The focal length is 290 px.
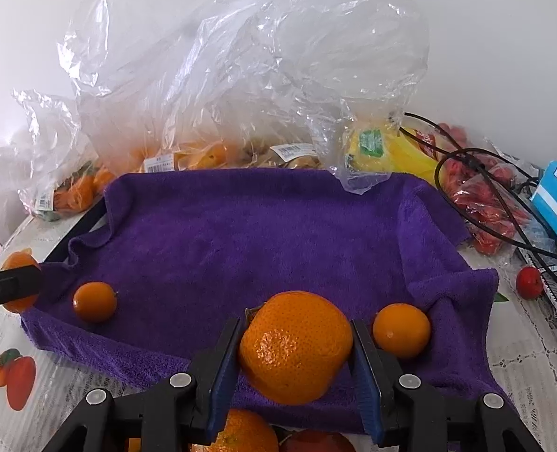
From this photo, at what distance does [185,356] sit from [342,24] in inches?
10.05

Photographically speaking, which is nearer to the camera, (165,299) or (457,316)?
(457,316)

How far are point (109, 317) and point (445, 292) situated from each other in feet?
0.76

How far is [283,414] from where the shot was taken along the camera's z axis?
11.6cm

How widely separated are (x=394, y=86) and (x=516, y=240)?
0.516ft

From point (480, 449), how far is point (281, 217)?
0.24m

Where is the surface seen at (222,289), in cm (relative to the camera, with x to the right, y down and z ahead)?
(-4.2, 4.6, 20.7)

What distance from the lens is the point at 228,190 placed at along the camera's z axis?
298 millimetres

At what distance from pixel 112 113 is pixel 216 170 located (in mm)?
126

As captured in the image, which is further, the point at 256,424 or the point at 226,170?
the point at 226,170

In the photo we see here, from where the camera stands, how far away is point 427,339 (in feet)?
0.44

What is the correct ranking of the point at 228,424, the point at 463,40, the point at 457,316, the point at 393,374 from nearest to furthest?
the point at 393,374, the point at 228,424, the point at 457,316, the point at 463,40

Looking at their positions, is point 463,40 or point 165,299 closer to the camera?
point 165,299

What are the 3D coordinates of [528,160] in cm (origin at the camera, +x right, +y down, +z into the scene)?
(40.6, -12.2, 33.5)

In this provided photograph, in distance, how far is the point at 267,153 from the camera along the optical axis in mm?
304

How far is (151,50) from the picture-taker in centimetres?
18.6

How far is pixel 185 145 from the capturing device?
295 mm

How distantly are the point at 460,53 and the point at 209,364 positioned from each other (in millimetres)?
428

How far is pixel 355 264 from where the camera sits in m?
0.21

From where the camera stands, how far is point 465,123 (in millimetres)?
333

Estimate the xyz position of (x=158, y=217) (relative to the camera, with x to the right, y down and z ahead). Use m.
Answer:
(-0.130, -0.012, 0.295)

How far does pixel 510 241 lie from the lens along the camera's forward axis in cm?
17.3

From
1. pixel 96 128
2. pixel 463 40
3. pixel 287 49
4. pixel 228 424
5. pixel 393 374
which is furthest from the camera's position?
pixel 463 40
